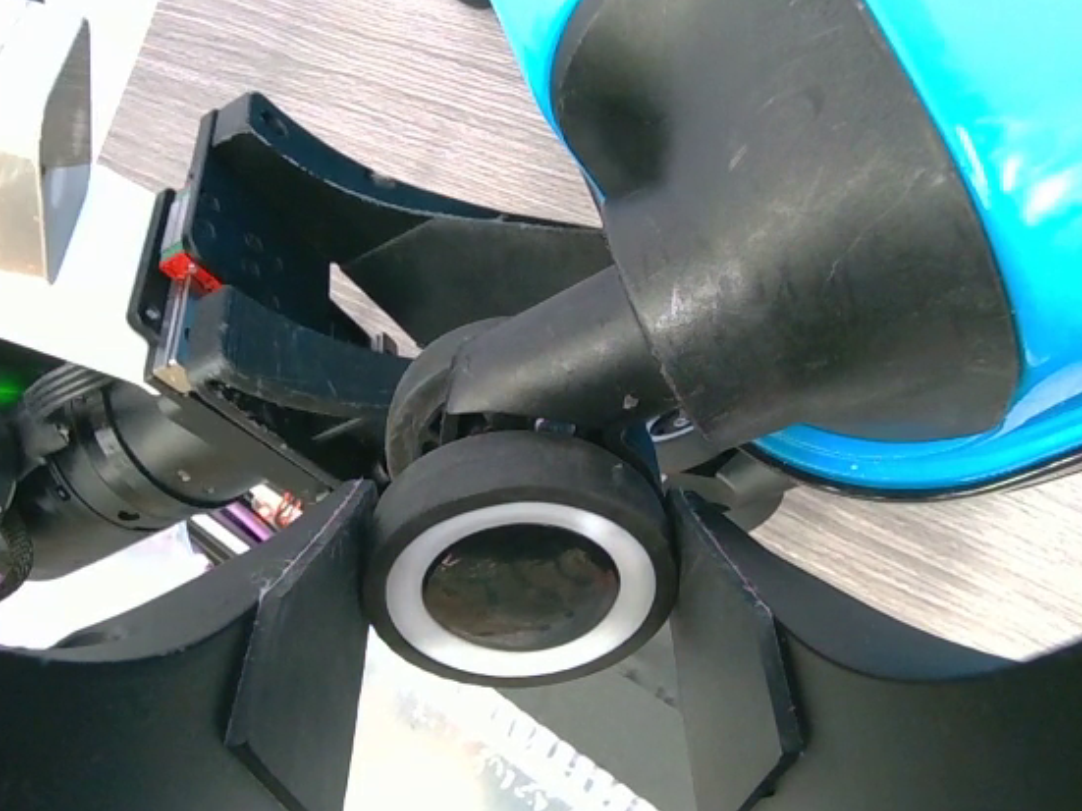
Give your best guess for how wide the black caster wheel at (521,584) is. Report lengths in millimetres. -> 50 millimetres
